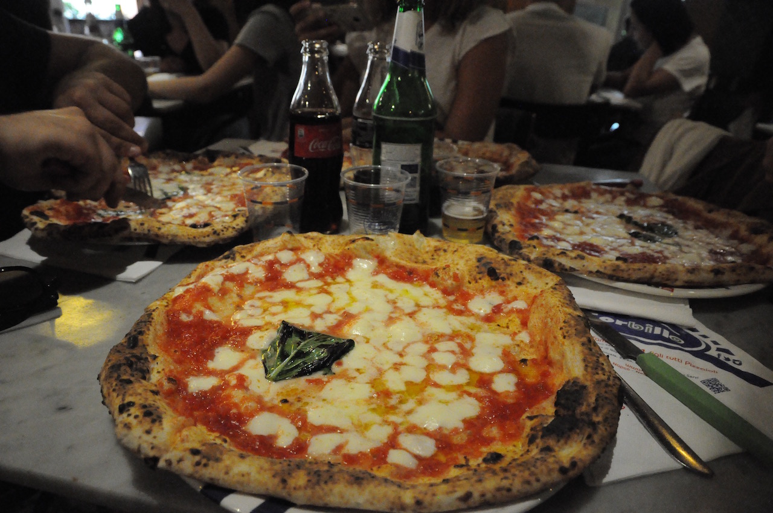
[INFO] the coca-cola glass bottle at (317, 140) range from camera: 66.1cm
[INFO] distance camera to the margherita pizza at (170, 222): 67.5cm
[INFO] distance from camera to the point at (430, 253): 59.9cm
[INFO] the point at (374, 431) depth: 41.5cm
